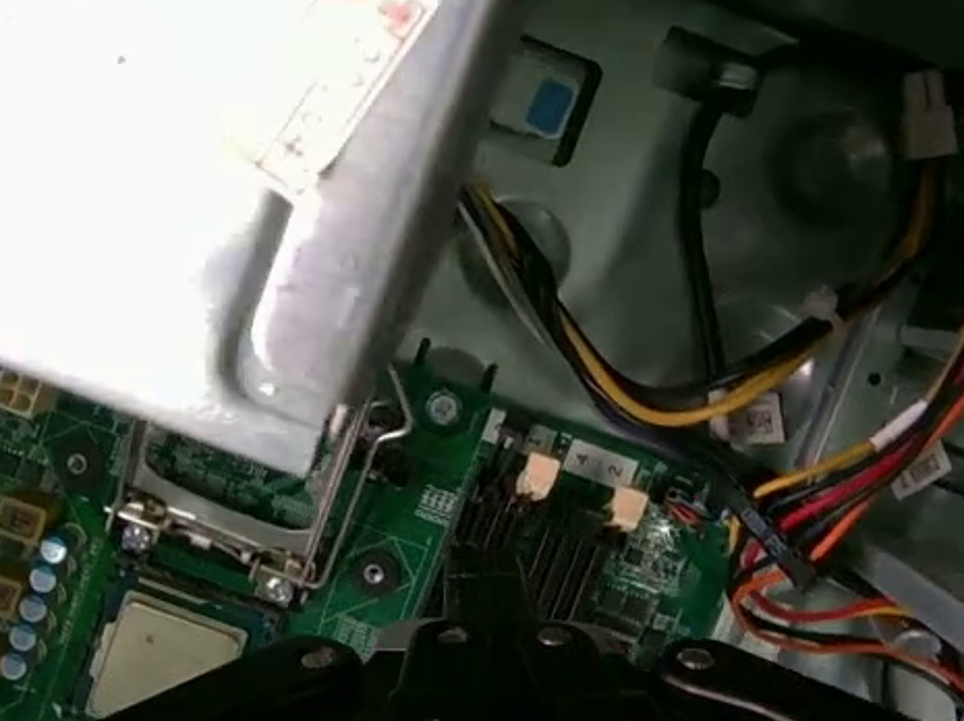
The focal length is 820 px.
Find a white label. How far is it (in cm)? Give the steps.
Pixel: (589, 460)
Endpoints: (567, 453), (633, 477)
Size in the image = √((633 - 567)² + (477 - 453)²) = 70 px
Actual size ≈ 1.7 cm
Depth = focal length · actual size / size in the image = 820 · 1.7 / 70 = 19.9 cm
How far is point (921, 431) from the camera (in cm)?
15.2
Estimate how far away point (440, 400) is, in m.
0.194
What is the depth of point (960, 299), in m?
0.172
